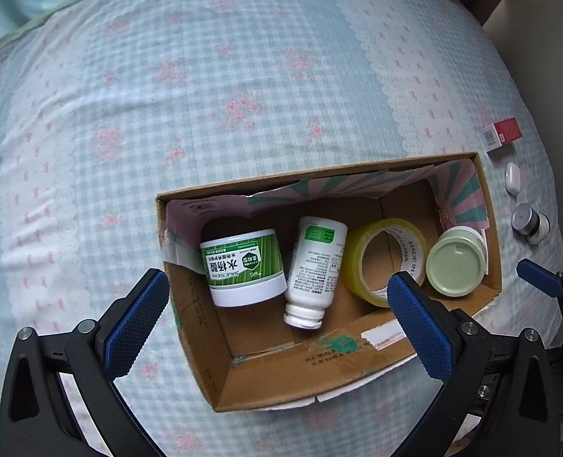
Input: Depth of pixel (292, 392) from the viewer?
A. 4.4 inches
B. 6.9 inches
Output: B. 6.9 inches
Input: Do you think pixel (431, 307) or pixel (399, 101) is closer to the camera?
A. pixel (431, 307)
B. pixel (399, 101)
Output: A. pixel (431, 307)
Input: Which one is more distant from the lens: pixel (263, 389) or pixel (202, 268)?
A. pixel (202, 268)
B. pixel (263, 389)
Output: A. pixel (202, 268)
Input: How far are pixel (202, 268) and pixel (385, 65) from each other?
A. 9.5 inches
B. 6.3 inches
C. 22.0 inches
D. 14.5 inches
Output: D. 14.5 inches
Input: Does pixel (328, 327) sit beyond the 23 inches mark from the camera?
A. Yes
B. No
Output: B. No
